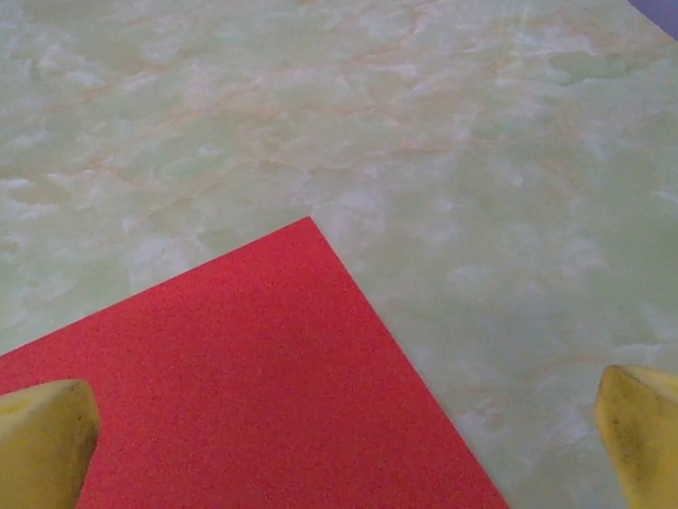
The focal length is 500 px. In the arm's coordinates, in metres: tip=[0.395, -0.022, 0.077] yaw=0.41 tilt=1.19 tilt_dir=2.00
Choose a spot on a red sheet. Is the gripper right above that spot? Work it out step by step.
Red sheet: at (251, 383)
Spot straight below the gripper: (357, 490)
Error right in the image ≈ -0.033 m
Error up in the image ≈ 0.032 m
Image right, in the arm's axes = (cos(yaw), sin(yaw)) = (cos(0.41), sin(0.41)) = (0.917, 0.399)
Image up, in the arm's axes = (-sin(yaw), cos(yaw)) = (-0.399, 0.917)
Move = error right × image right + error up × image up = -0.033 × (0.917, 0.399) + 0.032 × (-0.399, 0.917) = (-0.043, 0.016) m
New position = tip + move = (0.395, -0.022) + (-0.043, 0.016) = (0.352, -0.006) m
Length of the move = √((-0.043)² + 0.016²) = 0.046 m
Lined up (within 0.02 m)? 0.046 ≥ 0.02, so no
